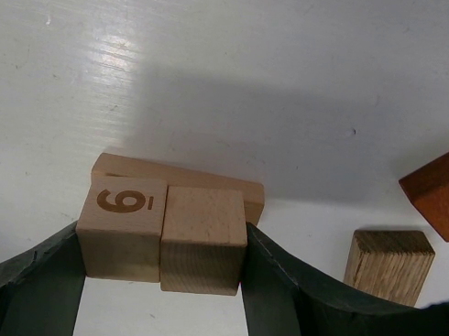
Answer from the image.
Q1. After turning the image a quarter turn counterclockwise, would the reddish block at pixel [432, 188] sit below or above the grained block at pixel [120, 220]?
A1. Above

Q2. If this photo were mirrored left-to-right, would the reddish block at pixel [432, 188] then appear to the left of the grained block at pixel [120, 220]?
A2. Yes

